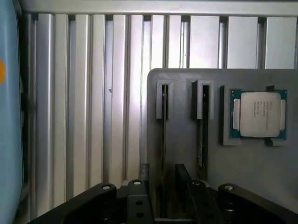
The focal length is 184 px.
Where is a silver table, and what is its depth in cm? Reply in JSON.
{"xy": [92, 117], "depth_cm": 19.9}
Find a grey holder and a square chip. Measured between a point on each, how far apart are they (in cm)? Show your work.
Grey holder: pixel (251, 177), depth ≈ 18.5 cm
Square chip: pixel (260, 114), depth ≈ 17.1 cm
Offset in the image plane ≈ 6.4 cm
Depth offset = 18.5 − 17.1 = 1.4 cm
Total distance = √(offset in the image plane² + depth offset²) = √(6.4² + 1.4²) = 6.6 cm
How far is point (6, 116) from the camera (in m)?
0.158
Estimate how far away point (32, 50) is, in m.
0.198
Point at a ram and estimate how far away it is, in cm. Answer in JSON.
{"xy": [202, 135], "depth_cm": 17.8}
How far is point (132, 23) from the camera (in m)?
0.195
